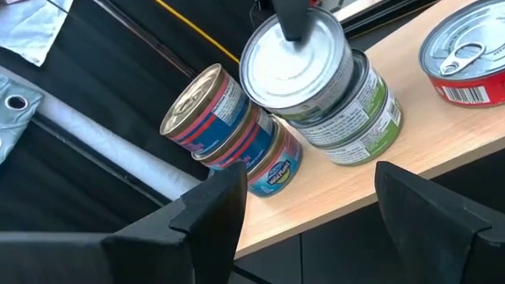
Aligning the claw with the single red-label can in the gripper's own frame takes 136 millimetres to the right and 40 millimetres up.
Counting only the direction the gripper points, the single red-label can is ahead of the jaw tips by 103 millimetres.
